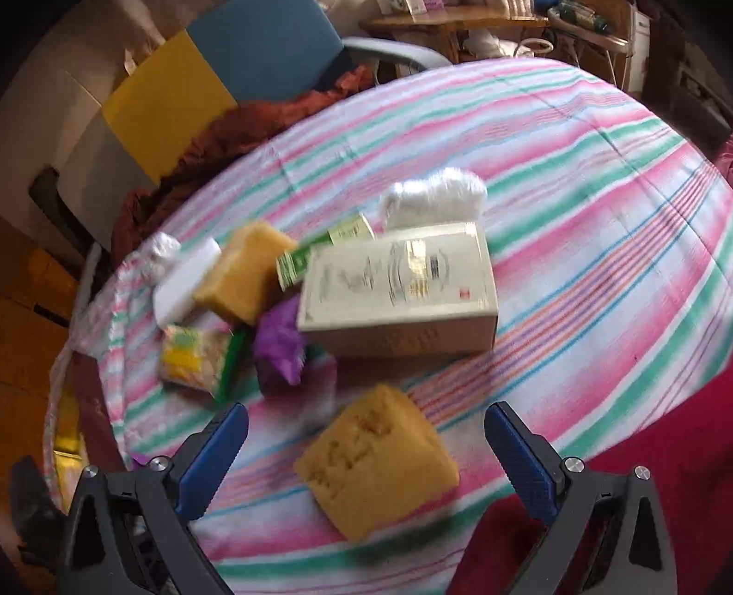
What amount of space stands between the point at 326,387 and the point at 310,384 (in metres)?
0.013

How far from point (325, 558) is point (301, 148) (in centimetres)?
40.7

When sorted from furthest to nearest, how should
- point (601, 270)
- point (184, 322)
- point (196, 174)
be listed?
1. point (196, 174)
2. point (184, 322)
3. point (601, 270)

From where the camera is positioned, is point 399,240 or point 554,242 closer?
point 399,240

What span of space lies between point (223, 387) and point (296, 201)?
18.7 centimetres

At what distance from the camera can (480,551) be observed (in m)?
0.086

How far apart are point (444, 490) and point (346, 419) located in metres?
0.059

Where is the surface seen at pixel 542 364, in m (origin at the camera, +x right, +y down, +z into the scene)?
(0.101, 0.037, 0.137)

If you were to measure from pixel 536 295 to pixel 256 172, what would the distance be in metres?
0.342

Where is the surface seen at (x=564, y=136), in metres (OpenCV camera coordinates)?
(0.206, -0.175, 0.209)

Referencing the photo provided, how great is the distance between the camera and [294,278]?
0.608 feet

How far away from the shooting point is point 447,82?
308 millimetres

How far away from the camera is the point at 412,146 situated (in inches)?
10.09

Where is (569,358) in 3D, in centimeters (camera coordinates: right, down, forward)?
(11.9, 3.3, 13.3)

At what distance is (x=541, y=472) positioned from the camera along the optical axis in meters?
0.059

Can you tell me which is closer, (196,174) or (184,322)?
(184,322)

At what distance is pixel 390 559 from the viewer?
11.0 cm

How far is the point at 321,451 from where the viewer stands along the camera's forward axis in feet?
0.427

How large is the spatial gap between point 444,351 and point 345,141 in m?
0.261

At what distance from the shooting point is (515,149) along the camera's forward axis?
0.713ft

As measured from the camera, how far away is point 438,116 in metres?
0.270

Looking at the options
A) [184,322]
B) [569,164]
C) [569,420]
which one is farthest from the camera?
[184,322]

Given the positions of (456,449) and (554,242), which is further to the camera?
(554,242)
